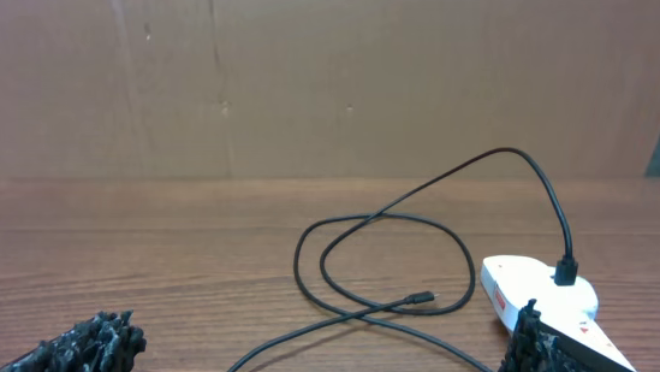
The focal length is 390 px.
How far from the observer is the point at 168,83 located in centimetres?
58.6

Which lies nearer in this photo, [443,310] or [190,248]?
[443,310]

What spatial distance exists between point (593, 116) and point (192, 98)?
1.983 ft

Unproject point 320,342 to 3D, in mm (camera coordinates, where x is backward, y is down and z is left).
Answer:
(-324, 131, 8)

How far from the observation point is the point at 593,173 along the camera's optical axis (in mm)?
626

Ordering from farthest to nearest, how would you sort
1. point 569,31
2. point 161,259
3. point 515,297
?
point 569,31, point 161,259, point 515,297

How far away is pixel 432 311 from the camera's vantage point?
352 millimetres

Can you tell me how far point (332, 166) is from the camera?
0.630 m

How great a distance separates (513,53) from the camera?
55.7cm

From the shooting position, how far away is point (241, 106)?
0.596 m

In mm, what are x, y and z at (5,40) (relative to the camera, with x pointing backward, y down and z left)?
(-565, -215, 480)

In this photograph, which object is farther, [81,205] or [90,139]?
[90,139]

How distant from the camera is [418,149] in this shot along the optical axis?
2.021ft

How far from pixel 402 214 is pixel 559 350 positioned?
1.447 feet

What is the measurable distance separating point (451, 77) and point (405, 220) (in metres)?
0.227

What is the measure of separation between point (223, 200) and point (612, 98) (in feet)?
1.940

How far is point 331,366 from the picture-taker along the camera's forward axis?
0.990ft
